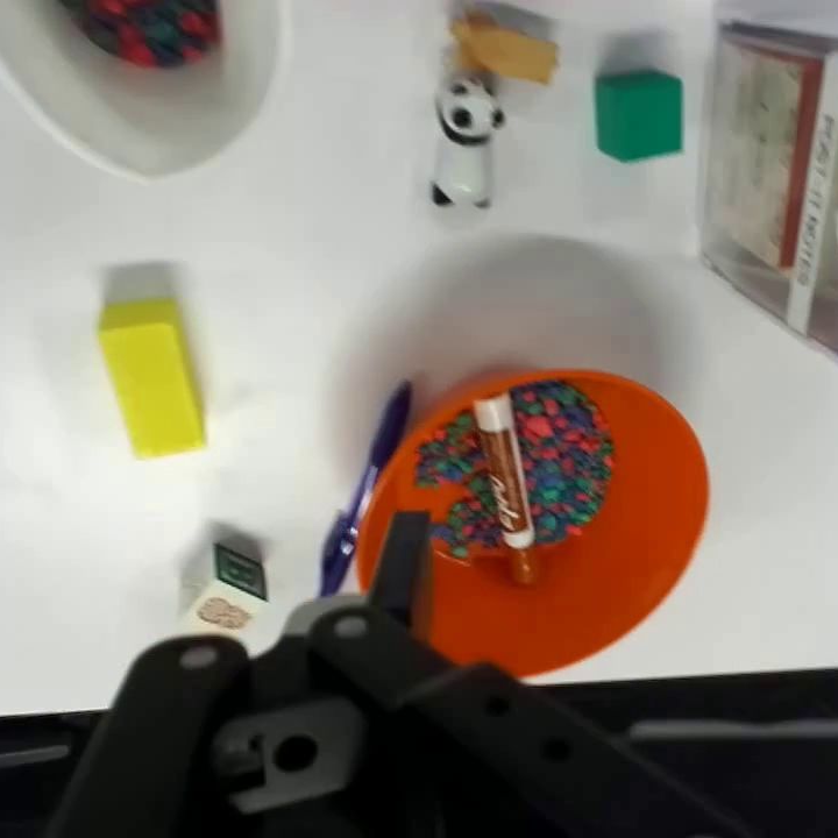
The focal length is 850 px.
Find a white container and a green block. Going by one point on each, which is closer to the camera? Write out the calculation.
White container: pixel (144, 120), depth ≈ 27.0 cm
Green block: pixel (636, 97), depth ≈ 35.8 cm
Compare the depths: 27.0 < 35.8
Answer: white container
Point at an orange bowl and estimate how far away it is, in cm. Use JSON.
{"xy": [527, 630], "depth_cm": 47.2}
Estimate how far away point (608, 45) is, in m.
0.370
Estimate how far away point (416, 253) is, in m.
0.393
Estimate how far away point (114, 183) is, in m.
0.340
